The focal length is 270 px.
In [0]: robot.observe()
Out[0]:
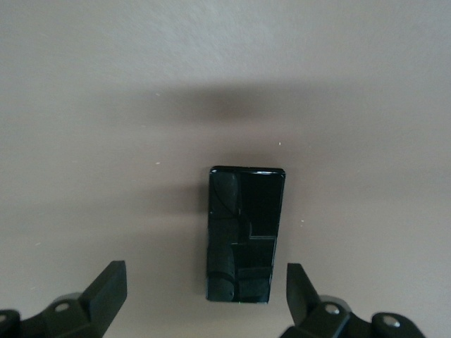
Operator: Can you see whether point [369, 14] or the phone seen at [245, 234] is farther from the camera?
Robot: phone seen at [245, 234]
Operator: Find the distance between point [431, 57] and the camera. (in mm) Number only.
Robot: 233
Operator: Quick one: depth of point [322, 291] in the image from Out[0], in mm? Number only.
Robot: 322
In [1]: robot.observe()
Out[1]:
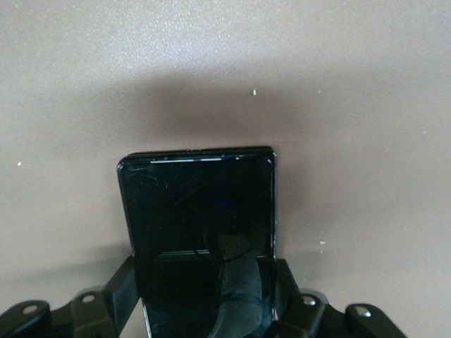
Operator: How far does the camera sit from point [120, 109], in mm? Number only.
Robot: 122
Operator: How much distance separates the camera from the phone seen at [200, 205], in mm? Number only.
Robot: 125
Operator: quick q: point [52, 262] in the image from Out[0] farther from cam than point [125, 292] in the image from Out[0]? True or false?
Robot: true
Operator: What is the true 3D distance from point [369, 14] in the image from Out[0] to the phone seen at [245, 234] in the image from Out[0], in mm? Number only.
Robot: 222
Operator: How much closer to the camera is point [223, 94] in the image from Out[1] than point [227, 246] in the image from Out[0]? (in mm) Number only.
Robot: 158
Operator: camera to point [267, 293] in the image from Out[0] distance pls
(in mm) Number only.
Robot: 302
